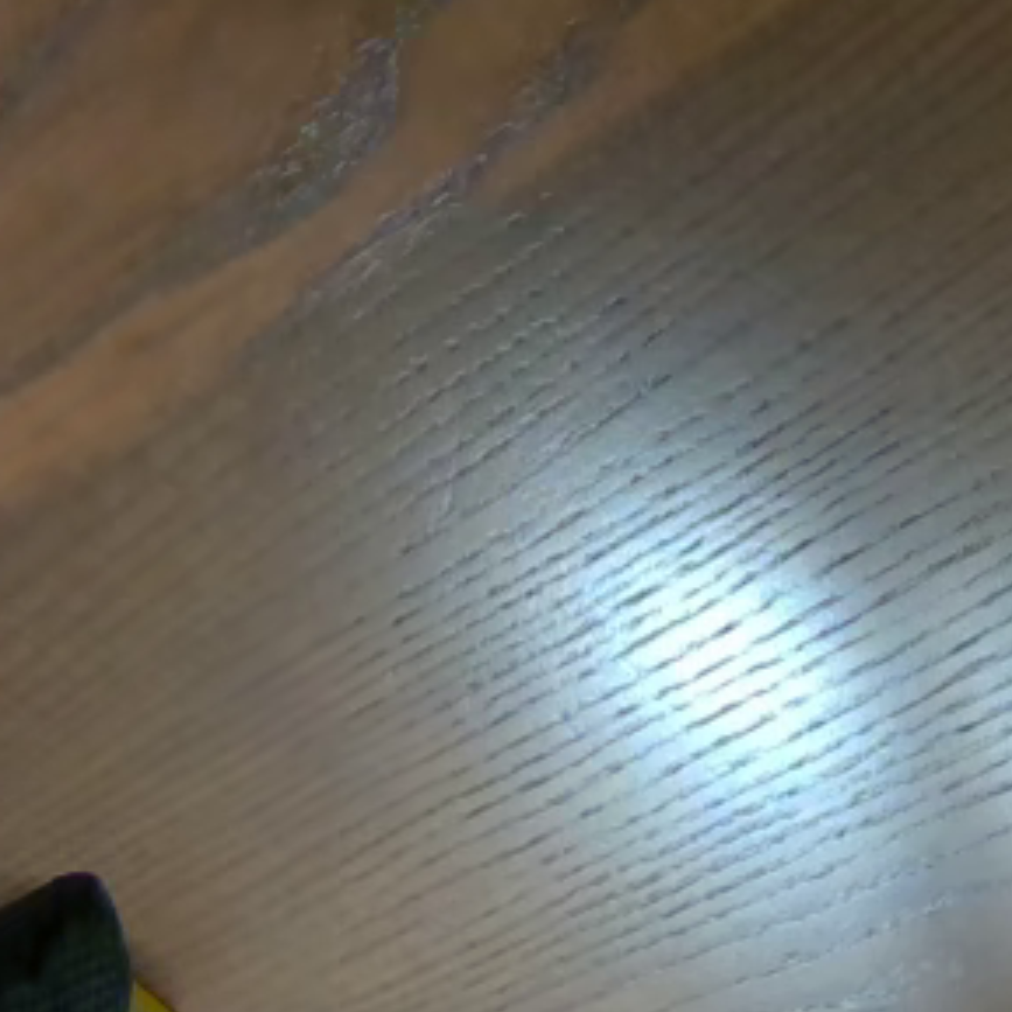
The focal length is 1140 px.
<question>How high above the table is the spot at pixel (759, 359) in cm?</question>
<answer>0.0 cm.</answer>
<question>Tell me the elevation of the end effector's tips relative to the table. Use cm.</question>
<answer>10.2 cm.</answer>
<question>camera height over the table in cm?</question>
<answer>17.0 cm.</answer>
